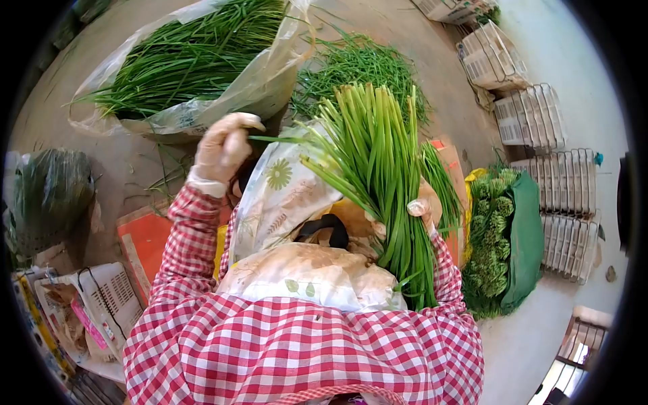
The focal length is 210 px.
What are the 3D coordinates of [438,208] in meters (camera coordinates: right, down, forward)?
(0.269, 0.008, 0.407)

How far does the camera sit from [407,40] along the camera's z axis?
2.943 ft

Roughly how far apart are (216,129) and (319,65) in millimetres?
725

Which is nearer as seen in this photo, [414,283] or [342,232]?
[414,283]

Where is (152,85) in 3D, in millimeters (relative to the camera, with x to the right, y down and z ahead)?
(-379, -273, 296)

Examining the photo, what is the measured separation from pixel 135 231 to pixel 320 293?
82.4 centimetres

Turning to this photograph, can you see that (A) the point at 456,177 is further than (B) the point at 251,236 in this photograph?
Yes

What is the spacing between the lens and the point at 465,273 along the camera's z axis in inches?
41.68

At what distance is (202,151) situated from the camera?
26.0cm

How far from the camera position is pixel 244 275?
0.776ft

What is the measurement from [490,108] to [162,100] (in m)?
2.04

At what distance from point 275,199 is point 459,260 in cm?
123.4

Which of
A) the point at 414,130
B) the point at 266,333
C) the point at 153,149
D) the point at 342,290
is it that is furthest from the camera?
the point at 153,149

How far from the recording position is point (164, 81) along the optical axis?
310mm

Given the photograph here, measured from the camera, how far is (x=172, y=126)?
32.6 centimetres

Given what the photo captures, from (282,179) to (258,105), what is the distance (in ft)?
0.68

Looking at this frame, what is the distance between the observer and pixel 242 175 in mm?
652

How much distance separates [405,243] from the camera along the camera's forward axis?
271mm

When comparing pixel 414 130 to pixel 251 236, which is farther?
pixel 251 236

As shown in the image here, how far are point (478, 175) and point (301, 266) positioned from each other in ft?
4.69

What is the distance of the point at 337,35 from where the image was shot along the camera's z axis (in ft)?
2.55

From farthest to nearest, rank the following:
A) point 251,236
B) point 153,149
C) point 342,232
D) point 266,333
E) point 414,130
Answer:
point 153,149 > point 251,236 > point 342,232 > point 414,130 > point 266,333

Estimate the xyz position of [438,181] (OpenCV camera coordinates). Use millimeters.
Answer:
(392, -75, 593)
